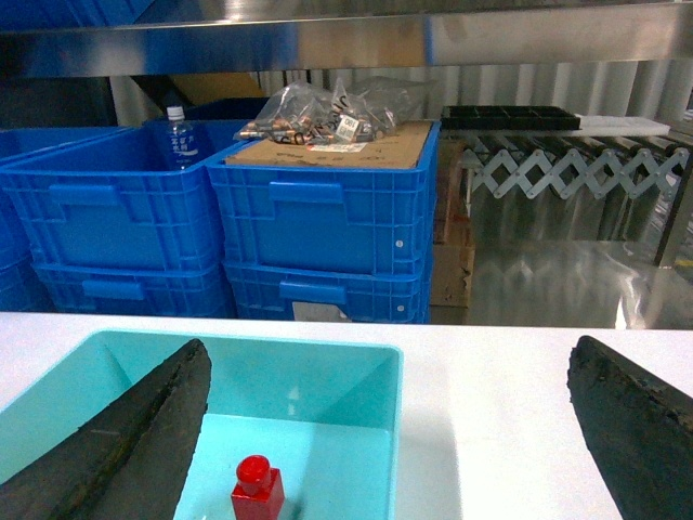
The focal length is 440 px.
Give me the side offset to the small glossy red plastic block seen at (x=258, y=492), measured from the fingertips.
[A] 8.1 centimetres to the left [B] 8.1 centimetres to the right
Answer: A
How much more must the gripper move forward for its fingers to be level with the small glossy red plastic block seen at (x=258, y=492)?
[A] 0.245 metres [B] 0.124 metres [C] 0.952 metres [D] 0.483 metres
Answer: B
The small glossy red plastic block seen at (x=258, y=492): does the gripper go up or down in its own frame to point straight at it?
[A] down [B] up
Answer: A
